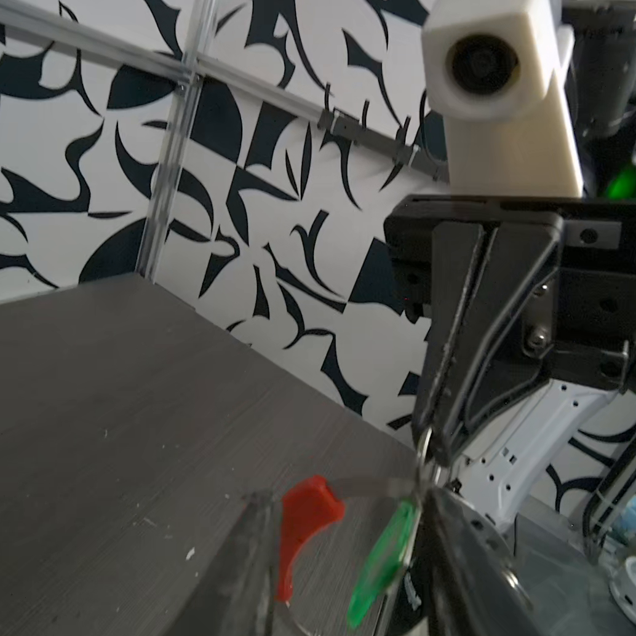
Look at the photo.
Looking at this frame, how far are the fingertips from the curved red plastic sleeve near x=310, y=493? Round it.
3 centimeters.
